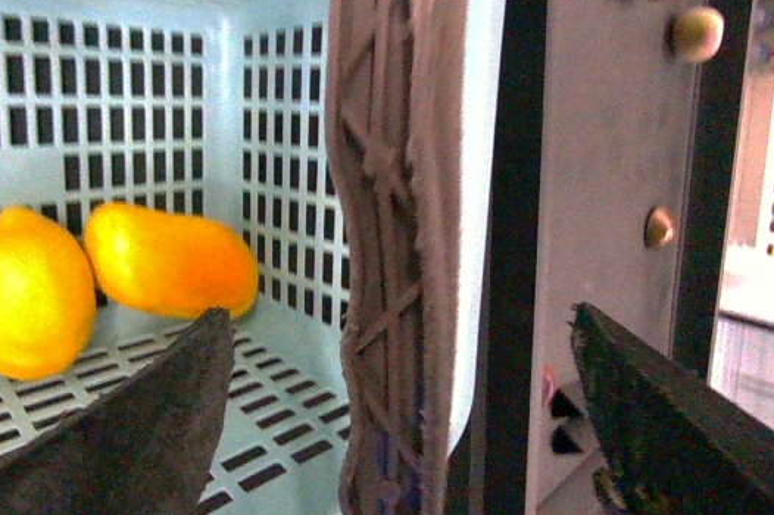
forward gap from fingertips along the gripper's axis to the lemon at x=22, y=302: 14.2 centimetres
lateral correction for the lemon at x=22, y=302: left: 16.2 centimetres
